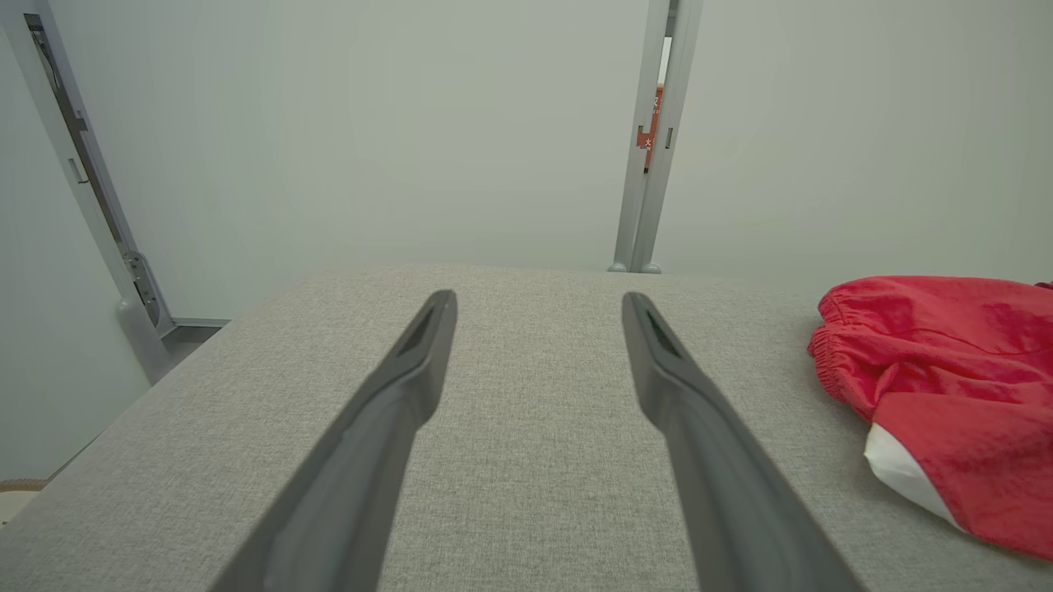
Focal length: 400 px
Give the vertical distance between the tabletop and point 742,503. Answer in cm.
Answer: 15.2 cm
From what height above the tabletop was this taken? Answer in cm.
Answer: 20.6 cm
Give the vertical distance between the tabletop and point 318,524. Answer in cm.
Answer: 15.1 cm
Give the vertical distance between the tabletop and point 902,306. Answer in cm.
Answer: 5.6 cm
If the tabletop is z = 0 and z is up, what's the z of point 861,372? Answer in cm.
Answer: 3.2 cm
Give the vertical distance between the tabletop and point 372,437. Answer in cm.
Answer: 15.2 cm
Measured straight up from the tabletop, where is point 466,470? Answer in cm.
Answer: 0.0 cm
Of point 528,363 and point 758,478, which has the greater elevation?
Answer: point 758,478
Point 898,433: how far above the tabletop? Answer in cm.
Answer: 3.3 cm
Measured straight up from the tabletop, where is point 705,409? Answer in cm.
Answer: 15.4 cm
